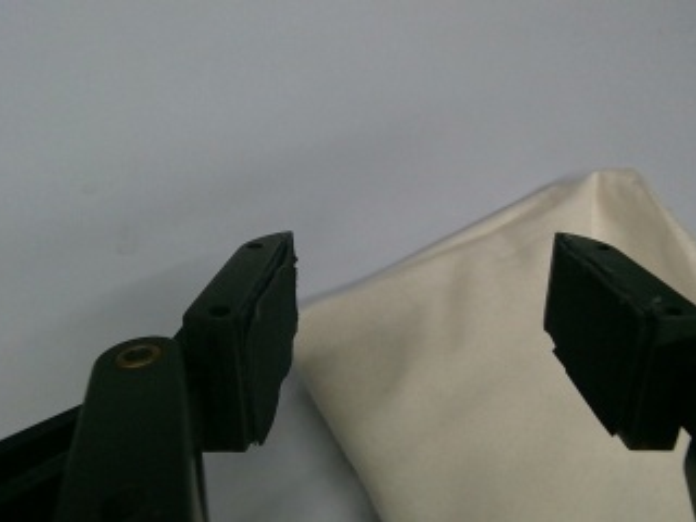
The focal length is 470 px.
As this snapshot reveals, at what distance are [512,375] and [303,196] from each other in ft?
0.290

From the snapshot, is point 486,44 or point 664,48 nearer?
point 486,44

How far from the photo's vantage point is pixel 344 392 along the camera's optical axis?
133 mm

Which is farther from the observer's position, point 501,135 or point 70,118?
point 501,135

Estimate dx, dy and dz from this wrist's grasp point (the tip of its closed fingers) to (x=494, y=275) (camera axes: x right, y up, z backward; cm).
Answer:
(3.1, 0.3, -4.7)

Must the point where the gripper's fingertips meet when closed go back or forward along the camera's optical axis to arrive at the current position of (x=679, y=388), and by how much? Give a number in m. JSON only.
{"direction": "back", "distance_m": 0.043}

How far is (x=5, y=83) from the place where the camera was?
14.9 centimetres

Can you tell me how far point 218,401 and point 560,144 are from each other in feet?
0.585

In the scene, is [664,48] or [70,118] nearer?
[70,118]

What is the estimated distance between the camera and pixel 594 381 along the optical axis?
8.2 cm

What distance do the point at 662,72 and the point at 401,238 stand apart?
0.192 m

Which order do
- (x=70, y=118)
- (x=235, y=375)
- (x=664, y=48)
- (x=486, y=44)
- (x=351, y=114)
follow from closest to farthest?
(x=235, y=375)
(x=70, y=118)
(x=351, y=114)
(x=486, y=44)
(x=664, y=48)

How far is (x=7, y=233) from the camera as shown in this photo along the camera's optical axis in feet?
0.432

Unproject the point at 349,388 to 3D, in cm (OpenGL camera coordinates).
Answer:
(0.1, -3.6, -13.4)

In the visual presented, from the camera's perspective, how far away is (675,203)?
197 millimetres

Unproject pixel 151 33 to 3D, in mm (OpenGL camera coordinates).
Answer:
(-67, 78, -168)

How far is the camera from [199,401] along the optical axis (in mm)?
74

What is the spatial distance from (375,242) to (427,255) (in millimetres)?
18

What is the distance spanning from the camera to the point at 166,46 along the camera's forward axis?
0.168 metres

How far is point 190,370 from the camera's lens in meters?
0.074

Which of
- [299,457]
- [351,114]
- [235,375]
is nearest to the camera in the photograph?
[235,375]

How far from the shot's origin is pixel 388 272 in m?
0.152

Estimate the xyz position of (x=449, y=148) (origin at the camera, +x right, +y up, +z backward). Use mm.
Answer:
(39, 43, -178)

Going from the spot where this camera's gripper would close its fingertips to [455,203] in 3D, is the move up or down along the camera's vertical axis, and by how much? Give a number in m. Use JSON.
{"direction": "up", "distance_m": 0.028}

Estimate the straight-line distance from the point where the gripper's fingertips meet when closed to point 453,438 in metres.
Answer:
0.050

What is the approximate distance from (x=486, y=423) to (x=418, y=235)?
64mm

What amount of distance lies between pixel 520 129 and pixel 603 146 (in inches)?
1.68
